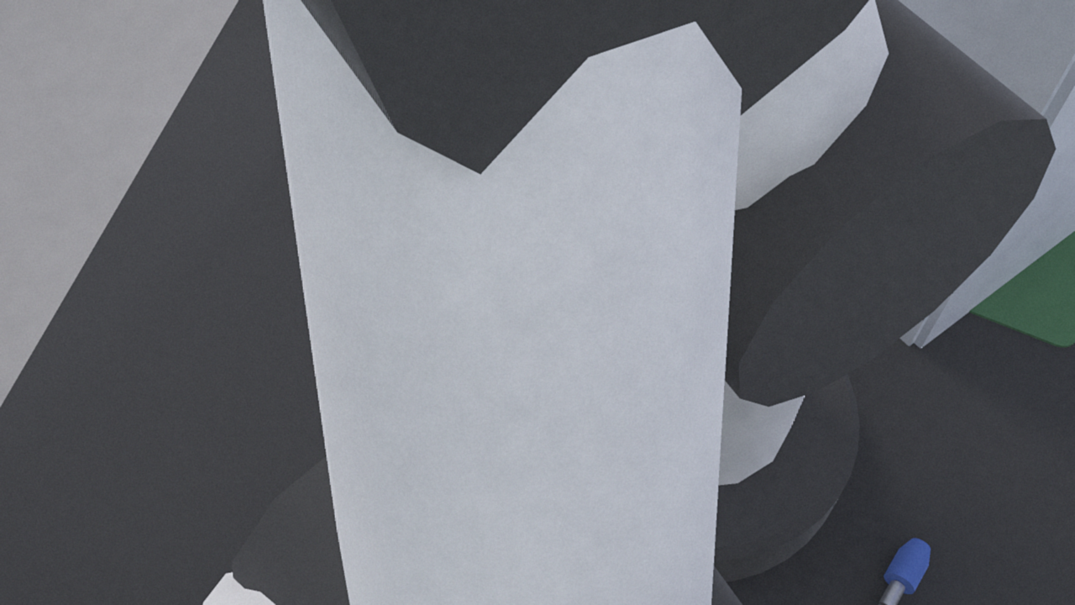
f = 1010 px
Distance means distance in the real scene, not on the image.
Straight-line distance, the spot at pixel (205,107) to the spot at pixel (311,444): 0.23 m.
Straight-line distance, the spot at pixel (62,83) to the spot at pixel (650,325): 1.63 m.
Straight-line distance, the spot at pixel (894,568) to the spot at pixel (148,376): 0.35 m.
The distance from the camera to the spot at pixel (650,325) is 0.16 m.
The camera sees the spot at pixel (1002,260) at a depth of 0.47 m.
The image puts the spot at pixel (205,107) at a depth of 0.58 m.
